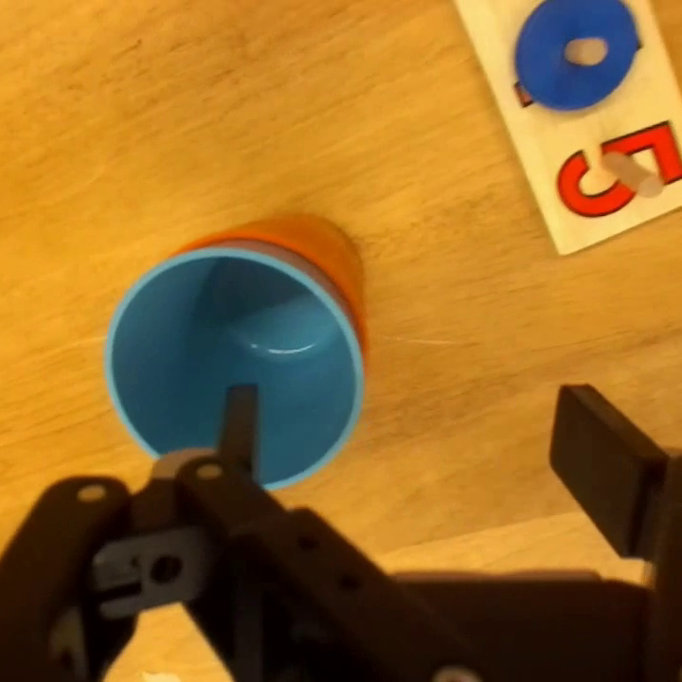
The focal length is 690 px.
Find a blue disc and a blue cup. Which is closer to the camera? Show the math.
Blue disc: pixel (568, 86), depth ≈ 23.4 cm
Blue cup: pixel (232, 318), depth ≈ 29.7 cm
Comparison: 23.4 < 29.7
Answer: blue disc
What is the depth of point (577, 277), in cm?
27.6
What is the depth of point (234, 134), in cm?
28.1
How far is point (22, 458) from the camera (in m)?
0.37
